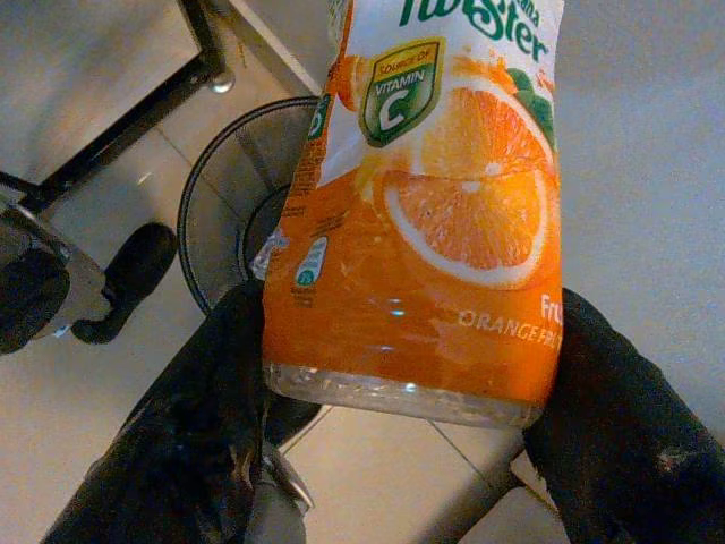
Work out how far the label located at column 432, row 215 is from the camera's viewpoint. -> I'd say 7.2 centimetres.
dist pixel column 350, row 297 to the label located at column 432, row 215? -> Around 1.8 centimetres, point to point.
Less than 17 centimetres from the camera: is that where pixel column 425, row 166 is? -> yep
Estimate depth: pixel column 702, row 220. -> Looks like 24.4 centimetres.
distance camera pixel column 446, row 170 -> Roughly 7.5 centimetres.
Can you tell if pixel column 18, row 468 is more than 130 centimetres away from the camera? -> nope
